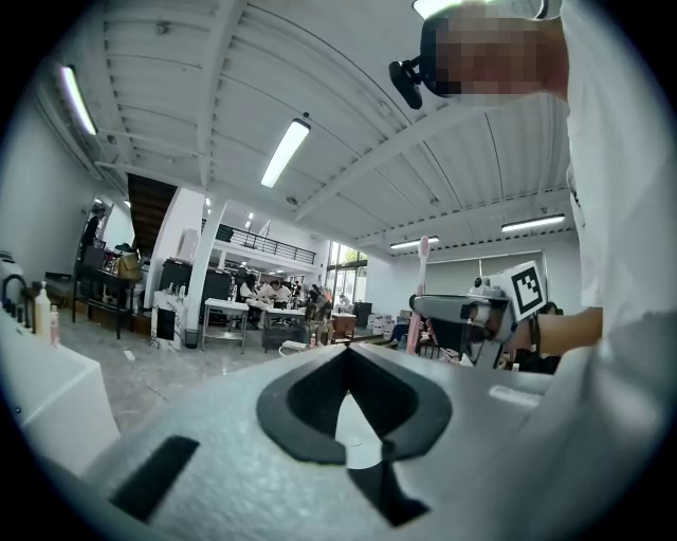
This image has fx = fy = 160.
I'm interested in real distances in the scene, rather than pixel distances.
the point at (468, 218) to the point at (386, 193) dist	1.58 m.
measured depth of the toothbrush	0.25 m.
